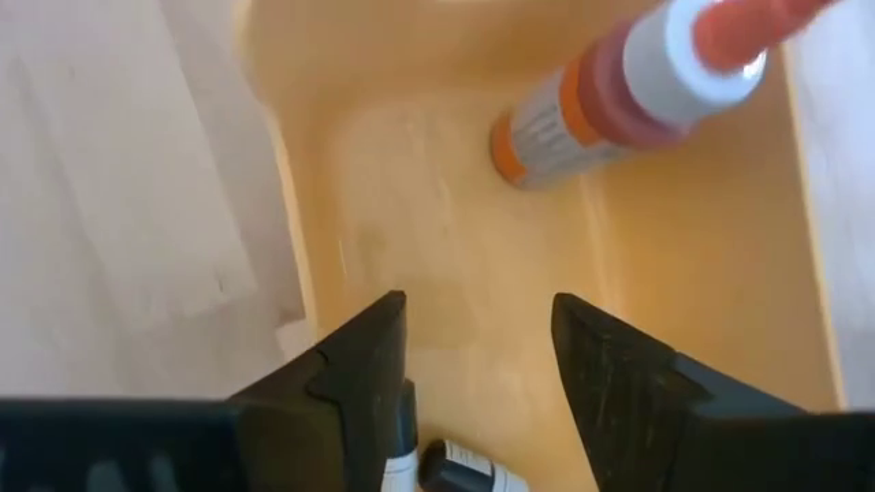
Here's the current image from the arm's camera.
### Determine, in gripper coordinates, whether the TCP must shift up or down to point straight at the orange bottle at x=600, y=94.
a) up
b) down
a

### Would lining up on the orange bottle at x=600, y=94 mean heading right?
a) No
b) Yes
b

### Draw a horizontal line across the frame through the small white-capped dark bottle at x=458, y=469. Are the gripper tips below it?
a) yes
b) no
b

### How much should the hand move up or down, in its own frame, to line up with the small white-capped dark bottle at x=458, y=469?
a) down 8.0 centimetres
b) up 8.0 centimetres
a

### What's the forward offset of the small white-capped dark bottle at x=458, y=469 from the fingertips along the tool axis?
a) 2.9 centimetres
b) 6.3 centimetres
a

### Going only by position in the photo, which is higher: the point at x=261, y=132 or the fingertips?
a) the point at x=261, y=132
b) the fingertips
a

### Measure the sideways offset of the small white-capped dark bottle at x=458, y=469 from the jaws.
Left 0.3 centimetres.

